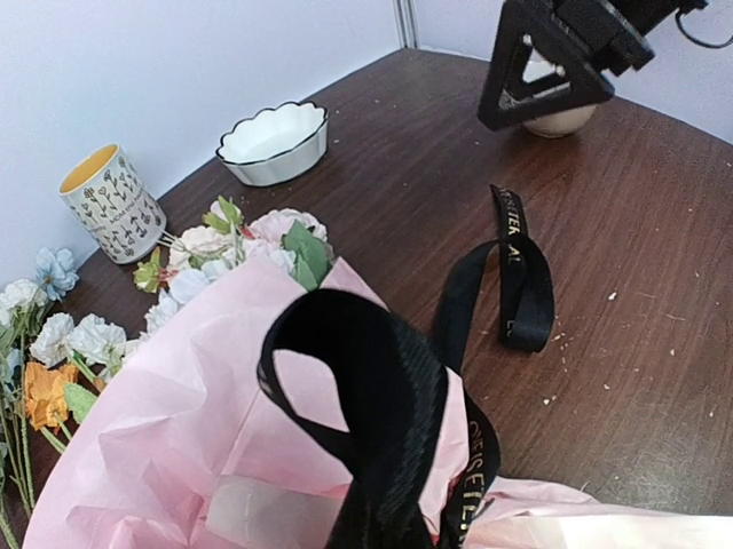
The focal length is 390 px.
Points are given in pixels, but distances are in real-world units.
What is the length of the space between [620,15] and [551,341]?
0.670ft

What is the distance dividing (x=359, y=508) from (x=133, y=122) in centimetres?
54.2

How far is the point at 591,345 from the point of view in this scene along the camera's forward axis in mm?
238

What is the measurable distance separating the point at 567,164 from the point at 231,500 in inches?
16.02

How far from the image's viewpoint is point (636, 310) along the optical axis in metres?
0.245

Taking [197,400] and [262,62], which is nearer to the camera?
[197,400]

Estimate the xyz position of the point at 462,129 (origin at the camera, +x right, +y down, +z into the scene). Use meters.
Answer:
(0.103, -0.188, 0.428)

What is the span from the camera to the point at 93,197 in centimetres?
31.2

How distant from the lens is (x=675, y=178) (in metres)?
0.322

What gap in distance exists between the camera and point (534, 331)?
0.773ft

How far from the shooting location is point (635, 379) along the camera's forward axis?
0.215 metres

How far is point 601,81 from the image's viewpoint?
0.132 metres

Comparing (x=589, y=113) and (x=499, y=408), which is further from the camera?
(x=589, y=113)

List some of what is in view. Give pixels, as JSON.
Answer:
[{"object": "flat black ribbon", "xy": [355, 389]}]

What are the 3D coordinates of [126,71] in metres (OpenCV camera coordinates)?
(-0.323, -0.279, 0.373)

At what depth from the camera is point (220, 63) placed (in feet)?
1.521

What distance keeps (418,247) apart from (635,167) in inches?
10.47

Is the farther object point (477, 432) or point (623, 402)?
point (623, 402)
